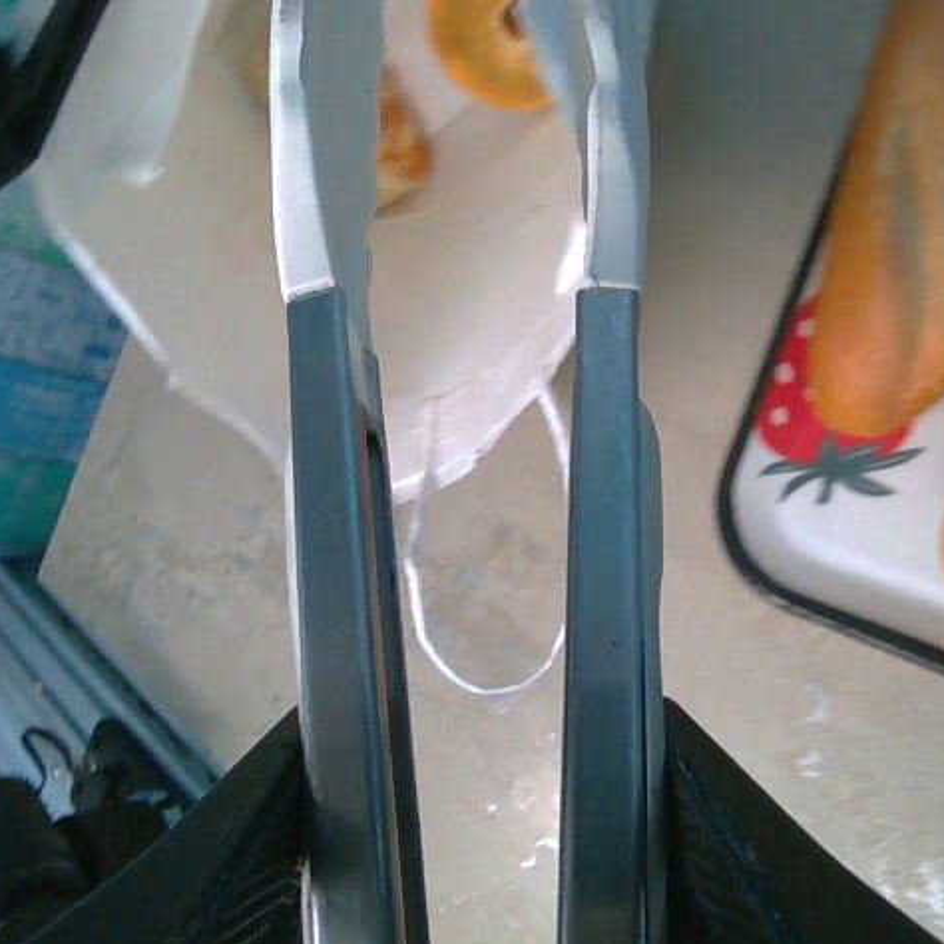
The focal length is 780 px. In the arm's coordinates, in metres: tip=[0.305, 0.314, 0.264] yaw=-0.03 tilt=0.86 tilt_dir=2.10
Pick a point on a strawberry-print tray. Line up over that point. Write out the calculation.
Strawberry-print tray: pixel (833, 518)
Where the gripper would land: (484, 739)
Offset right in the picture ≈ 0.008 m
Offset up in the picture ≈ 0.059 m
Picture right, in the arm's axes = (cos(yaw), sin(yaw)) = (cos(-0.03), sin(-0.03)) = (1.000, -0.030)
Picture up, in the arm's axes = (-sin(yaw), cos(yaw)) = (0.030, 1.000)
Move = offset right × picture right + offset up × picture up = 0.008 × (1.000, -0.030) + 0.059 × (0.030, 1.000) = (0.010, 0.059) m
Goal = tip + move = (0.305, 0.314) + (0.010, 0.059) = (0.315, 0.373) m
Length of the move = √(0.010² + 0.059²) = 0.060 m
Lined up already (within 0.02 m)? 0.060 ≥ 0.02, so no
